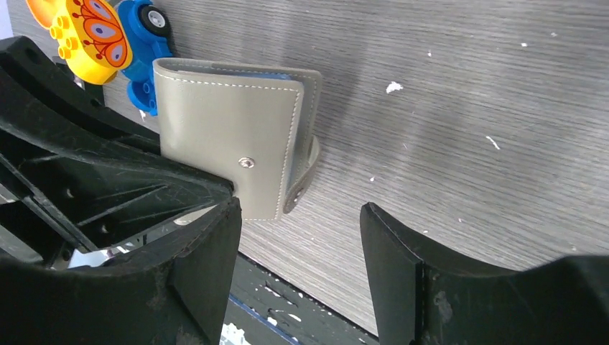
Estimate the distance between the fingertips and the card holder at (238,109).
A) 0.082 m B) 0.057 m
B
